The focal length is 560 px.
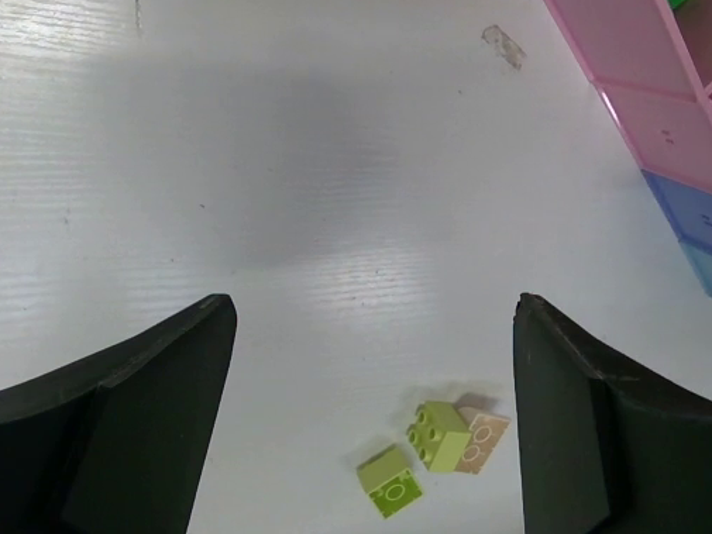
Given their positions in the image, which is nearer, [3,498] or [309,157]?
[3,498]

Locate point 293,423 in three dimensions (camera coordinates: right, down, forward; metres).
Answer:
(-0.037, 0.093, 0.334)

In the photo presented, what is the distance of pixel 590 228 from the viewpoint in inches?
13.73

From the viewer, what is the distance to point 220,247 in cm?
27.3

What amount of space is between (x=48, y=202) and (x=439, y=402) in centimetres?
25.3

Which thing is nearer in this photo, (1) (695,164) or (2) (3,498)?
(2) (3,498)

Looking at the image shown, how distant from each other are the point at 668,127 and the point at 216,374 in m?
0.261

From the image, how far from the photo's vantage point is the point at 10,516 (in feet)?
0.236

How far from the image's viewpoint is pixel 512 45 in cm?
27.9

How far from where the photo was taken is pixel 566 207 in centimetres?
33.5

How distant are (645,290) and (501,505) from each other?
0.201 metres

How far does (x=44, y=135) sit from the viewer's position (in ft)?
0.749

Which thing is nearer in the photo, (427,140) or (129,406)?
(129,406)

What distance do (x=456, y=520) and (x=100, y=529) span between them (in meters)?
0.389

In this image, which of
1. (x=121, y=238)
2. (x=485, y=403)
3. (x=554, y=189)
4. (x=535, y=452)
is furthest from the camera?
(x=485, y=403)

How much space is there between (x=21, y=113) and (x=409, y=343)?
0.229m

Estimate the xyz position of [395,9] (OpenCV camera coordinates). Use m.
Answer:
(0.018, -0.120, 0.252)

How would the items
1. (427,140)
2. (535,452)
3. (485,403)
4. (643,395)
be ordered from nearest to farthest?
(643,395) < (535,452) < (427,140) < (485,403)

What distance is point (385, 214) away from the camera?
0.296m

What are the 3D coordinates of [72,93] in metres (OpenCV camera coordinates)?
(-0.115, -0.070, 0.225)

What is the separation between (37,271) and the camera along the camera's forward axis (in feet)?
0.819

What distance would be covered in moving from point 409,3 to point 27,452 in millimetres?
242

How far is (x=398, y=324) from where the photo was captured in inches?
12.96
